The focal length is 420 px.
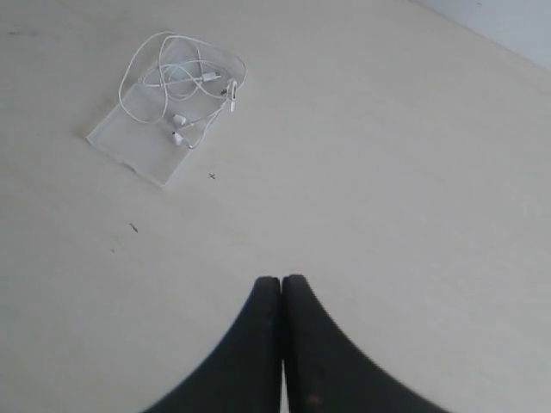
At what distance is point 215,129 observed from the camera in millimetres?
530

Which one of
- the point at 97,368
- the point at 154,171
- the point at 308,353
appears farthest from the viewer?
the point at 154,171

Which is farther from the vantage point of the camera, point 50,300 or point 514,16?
point 514,16

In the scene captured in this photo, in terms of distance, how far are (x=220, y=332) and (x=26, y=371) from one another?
193 mm

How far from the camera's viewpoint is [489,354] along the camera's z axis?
46.7 centimetres

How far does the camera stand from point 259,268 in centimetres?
47.8

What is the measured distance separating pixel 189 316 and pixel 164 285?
0.04 metres

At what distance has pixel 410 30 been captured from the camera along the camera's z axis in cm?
60.6

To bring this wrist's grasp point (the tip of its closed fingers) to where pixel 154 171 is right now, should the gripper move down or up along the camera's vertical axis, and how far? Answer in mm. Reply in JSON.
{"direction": "up", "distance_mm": 55}

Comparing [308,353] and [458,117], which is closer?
[308,353]

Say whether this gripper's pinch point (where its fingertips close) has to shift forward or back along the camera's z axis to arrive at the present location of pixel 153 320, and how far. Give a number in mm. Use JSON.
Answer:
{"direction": "forward", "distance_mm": 329}

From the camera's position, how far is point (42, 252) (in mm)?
463

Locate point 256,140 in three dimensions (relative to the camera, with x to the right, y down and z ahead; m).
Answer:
(-0.023, -0.061, 0.530)

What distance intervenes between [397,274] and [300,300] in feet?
1.37

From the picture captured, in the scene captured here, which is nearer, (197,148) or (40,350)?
(40,350)

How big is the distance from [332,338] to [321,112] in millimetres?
488

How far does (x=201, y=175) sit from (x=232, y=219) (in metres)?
0.07

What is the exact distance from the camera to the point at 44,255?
462 mm

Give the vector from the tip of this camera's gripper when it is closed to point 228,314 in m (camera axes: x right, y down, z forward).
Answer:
(-0.051, 0.101, 0.338)

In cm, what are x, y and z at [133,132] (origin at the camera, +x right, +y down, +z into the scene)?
(-17.1, -6.9, 51.8)

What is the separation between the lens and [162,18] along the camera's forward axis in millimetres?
579

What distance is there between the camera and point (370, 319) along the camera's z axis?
46.9 centimetres

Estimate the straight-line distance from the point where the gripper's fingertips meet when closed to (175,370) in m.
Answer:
0.36

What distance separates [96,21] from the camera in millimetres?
568

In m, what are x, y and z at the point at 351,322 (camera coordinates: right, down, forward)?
(0.084, 0.145, 0.466)

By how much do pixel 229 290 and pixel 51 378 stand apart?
192 millimetres

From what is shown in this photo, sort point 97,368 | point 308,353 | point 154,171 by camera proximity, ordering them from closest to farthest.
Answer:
point 308,353, point 97,368, point 154,171
